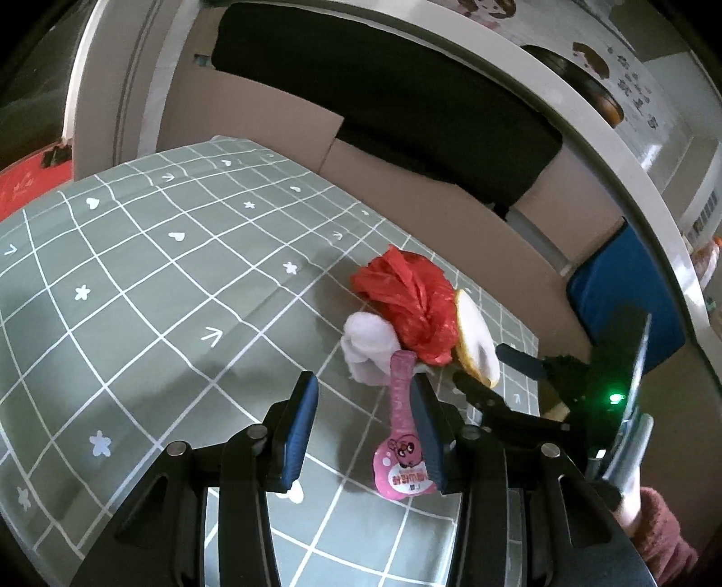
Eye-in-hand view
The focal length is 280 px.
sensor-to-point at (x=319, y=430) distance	150 mm.
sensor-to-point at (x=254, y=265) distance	211 mm.
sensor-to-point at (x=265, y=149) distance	388 mm.
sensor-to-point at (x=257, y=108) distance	379 mm.
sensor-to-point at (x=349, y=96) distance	326 mm.
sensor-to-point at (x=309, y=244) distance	267 mm.
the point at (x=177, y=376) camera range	125 mm.
